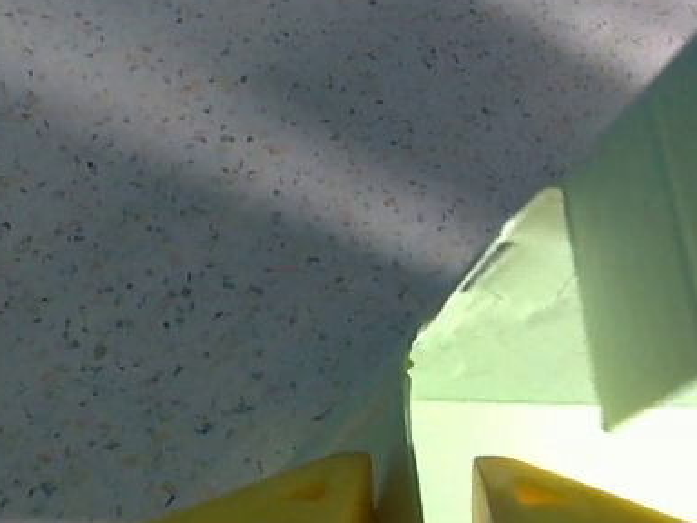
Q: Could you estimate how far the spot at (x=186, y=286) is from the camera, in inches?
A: 8.5 inches
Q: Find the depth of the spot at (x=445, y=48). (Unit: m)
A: 0.303 metres
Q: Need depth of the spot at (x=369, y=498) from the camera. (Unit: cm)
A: 8.8 centimetres
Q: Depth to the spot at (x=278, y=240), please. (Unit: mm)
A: 233 millimetres
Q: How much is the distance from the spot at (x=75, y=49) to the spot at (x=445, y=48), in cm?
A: 14.9 centimetres
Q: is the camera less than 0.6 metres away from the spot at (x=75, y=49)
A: Yes
